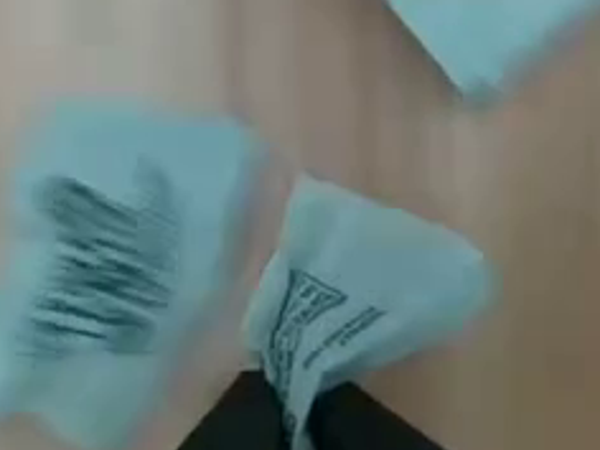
The point at <52, 87> is at a depth of 133 mm.
The point at <26, 97> is at a depth of 133 mm.
The point at <29, 113> is at a depth of 132 mm.
The point at <509, 85> is at a depth of 126 mm.
The point at <364, 225> is at a depth of 122 mm.
The point at <359, 191> is at a depth of 127 mm.
The camera sees the point at <108, 354> at a depth of 126 mm.
Straight-line distance, the point at <29, 113> to the point at <509, 85>: 75 mm.
